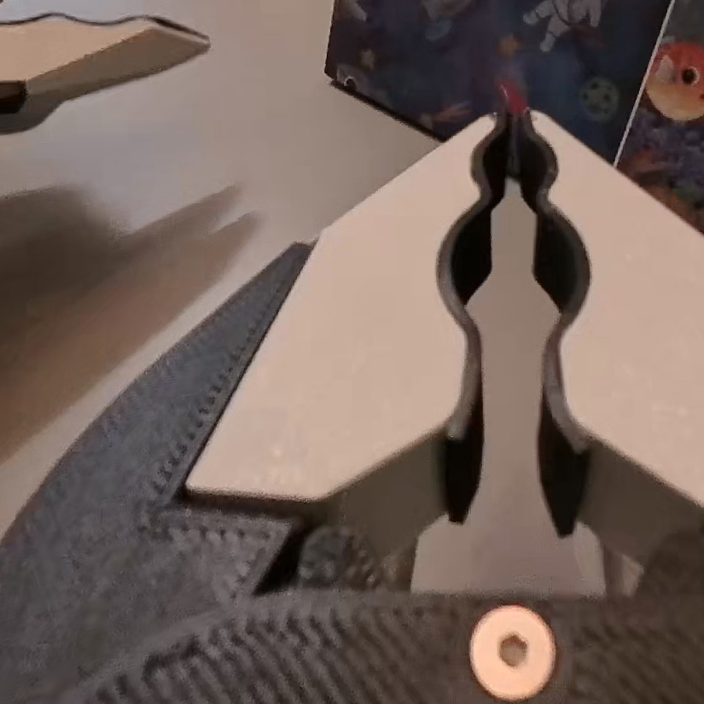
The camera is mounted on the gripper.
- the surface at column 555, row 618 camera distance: 5.6 centimetres
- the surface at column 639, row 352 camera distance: 7.6 centimetres
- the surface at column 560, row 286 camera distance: 10.4 centimetres
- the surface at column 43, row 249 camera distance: 26.2 centimetres
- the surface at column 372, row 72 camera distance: 29.3 centimetres
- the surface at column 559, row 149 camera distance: 10.7 centimetres
